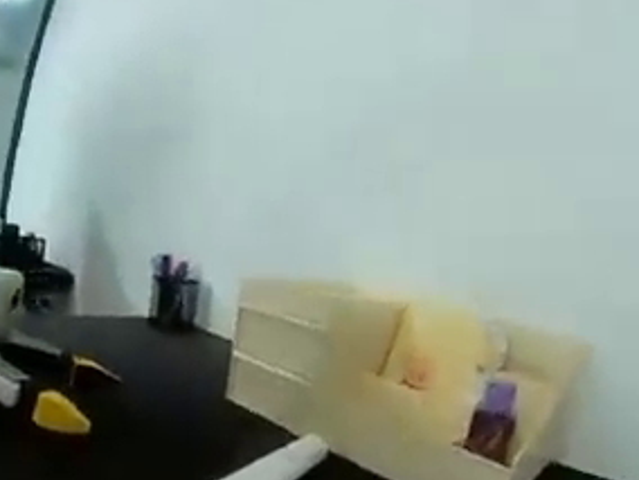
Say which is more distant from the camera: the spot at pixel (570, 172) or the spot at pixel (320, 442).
the spot at pixel (570, 172)

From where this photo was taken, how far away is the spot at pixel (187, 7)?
1114 mm

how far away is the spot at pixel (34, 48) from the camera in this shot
2154 mm

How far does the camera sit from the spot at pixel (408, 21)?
677 mm

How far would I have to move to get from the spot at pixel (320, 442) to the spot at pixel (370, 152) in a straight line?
444 mm

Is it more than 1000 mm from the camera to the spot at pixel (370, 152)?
no

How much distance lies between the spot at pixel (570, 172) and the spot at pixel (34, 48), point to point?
2674 mm

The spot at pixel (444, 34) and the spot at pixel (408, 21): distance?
72 mm

